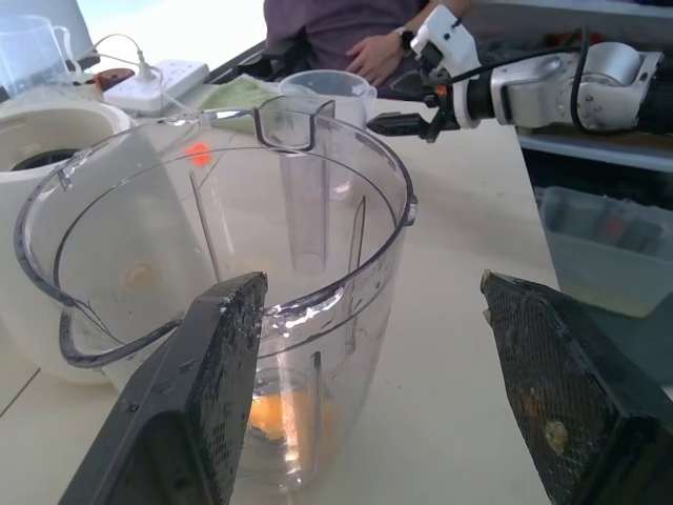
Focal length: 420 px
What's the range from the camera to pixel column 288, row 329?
approximately 10.6 centimeters
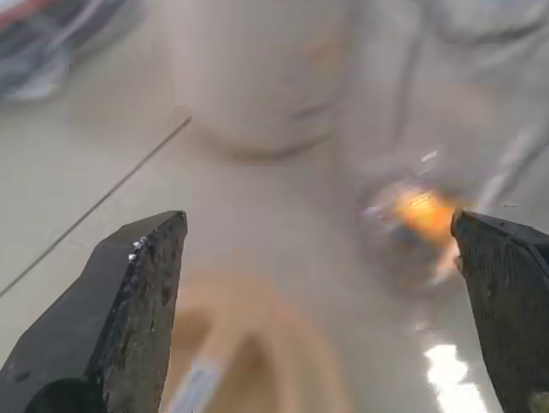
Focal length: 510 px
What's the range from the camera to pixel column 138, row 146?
approximately 34.6 centimeters
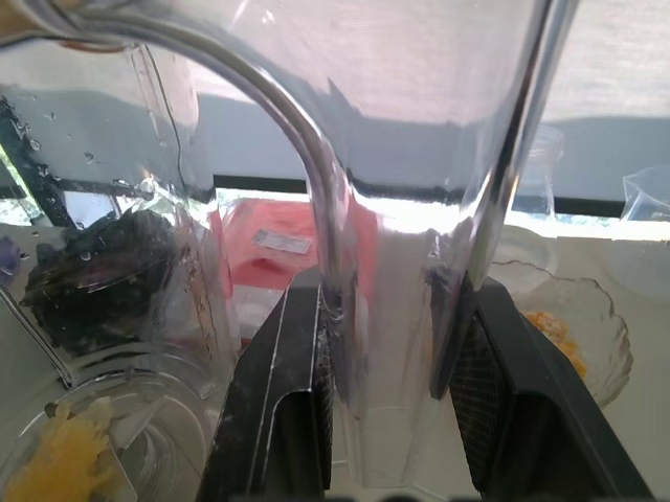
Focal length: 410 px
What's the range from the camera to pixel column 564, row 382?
approximately 6.1 centimeters
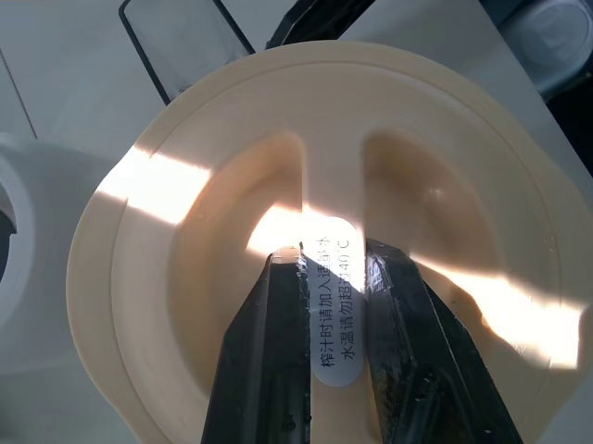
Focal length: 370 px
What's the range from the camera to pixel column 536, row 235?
approximately 9.6 centimeters
